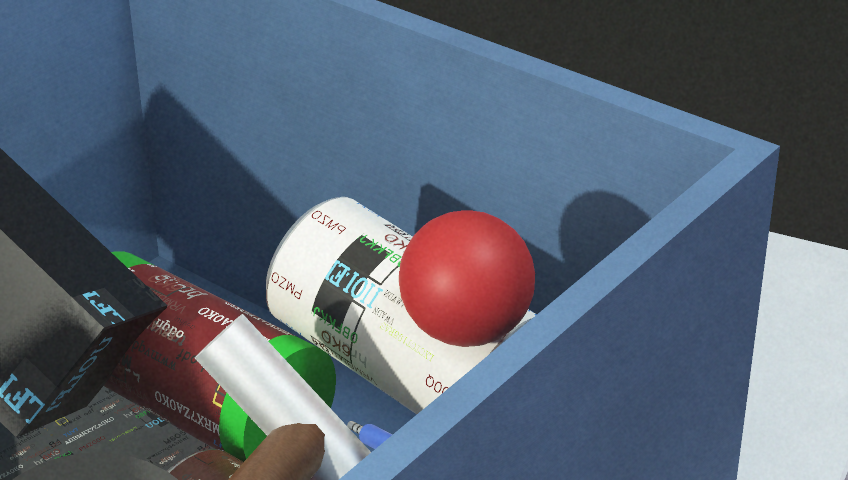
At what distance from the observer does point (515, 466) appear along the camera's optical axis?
0.632 m

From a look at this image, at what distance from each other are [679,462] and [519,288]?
0.421 ft

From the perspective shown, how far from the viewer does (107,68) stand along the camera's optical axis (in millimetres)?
948

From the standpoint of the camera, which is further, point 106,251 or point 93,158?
point 93,158

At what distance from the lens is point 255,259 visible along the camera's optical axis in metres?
0.980

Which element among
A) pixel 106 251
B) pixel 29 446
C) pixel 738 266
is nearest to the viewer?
pixel 738 266

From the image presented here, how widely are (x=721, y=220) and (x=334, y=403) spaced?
295 mm

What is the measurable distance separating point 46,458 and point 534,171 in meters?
0.287

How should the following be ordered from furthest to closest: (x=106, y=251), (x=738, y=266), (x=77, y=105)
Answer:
(x=77, y=105), (x=106, y=251), (x=738, y=266)

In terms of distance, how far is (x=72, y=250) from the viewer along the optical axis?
30.77 inches

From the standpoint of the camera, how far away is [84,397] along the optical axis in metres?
0.803

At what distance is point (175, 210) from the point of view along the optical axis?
100.7cm

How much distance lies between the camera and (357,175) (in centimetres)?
88.9

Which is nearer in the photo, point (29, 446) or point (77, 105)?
point (29, 446)

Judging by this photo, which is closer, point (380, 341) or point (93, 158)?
point (380, 341)

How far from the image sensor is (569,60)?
2708mm

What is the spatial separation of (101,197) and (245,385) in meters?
0.319

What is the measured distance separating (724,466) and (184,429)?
0.835ft

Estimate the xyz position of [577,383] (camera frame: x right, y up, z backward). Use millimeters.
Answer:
(58, -54, -650)

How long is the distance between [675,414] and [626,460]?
0.039m

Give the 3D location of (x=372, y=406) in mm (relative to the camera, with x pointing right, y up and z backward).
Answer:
(-28, -89, -924)

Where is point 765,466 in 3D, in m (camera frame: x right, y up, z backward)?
(0.176, -0.117, -0.888)

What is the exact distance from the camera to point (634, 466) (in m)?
0.725
